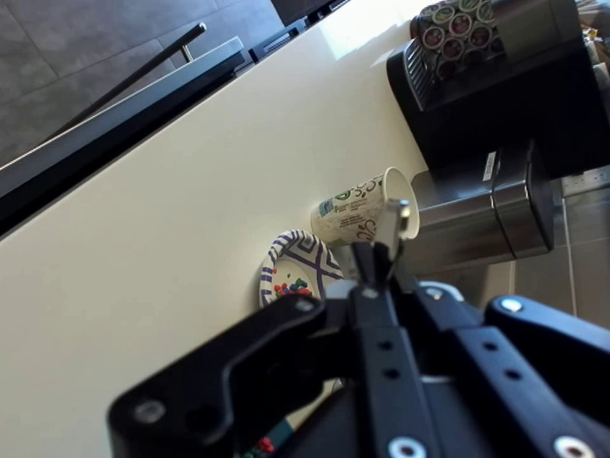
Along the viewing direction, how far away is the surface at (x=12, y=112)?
The surface at (x=12, y=112) sits about 111.5 cm away.
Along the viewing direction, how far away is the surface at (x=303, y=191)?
The surface at (x=303, y=191) sits about 59.5 cm away.
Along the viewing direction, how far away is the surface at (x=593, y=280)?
The surface at (x=593, y=280) sits about 84.6 cm away.
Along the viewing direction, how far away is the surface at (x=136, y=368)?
The surface at (x=136, y=368) sits about 35.1 cm away.
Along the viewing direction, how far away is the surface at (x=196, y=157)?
The surface at (x=196, y=157) sits about 45.5 cm away.
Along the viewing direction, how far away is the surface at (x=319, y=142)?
The surface at (x=319, y=142) sits about 65.7 cm away.
